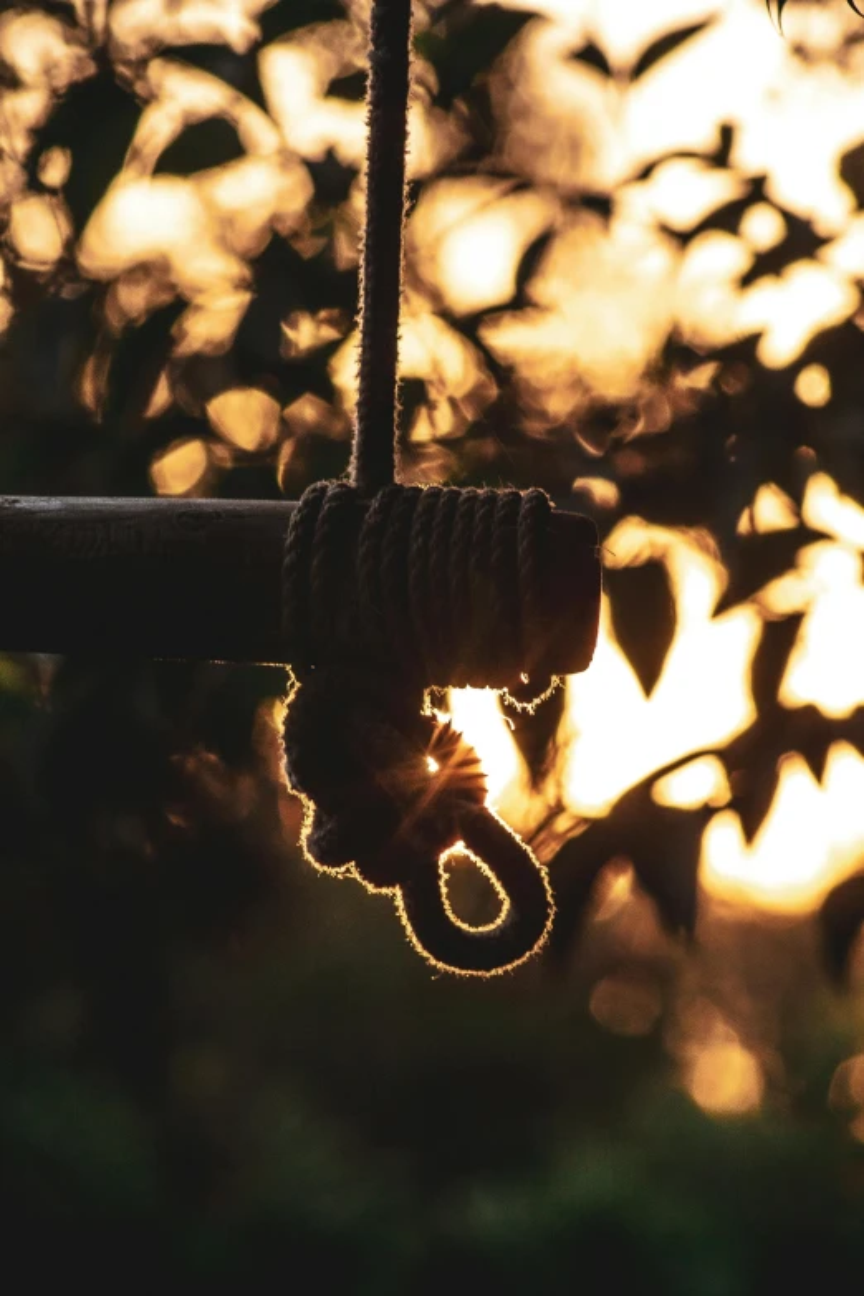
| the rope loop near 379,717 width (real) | 5.7 centimeters |
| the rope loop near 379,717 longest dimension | 11.5 centimeters |
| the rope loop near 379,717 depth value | 46.4 centimeters |
